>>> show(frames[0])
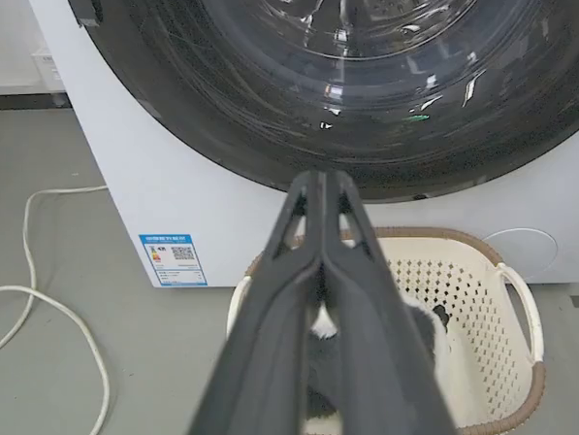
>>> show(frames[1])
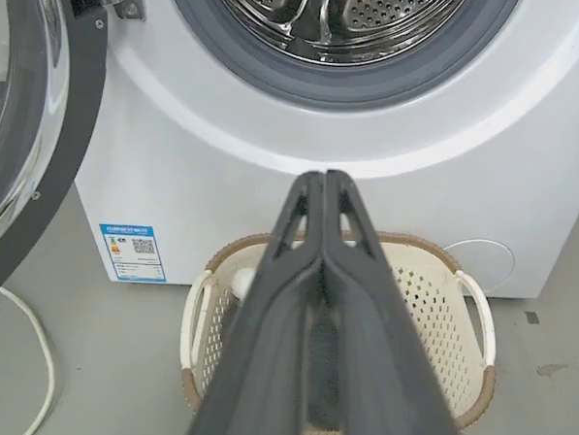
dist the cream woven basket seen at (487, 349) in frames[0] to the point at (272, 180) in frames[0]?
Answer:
That's roughly 0.31 m.
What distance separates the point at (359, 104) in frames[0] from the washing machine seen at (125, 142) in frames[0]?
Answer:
Somewhere around 0.25 m.
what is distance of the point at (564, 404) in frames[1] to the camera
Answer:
It's about 0.58 m away.
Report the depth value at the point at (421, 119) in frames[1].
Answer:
I'd say 0.49 m.
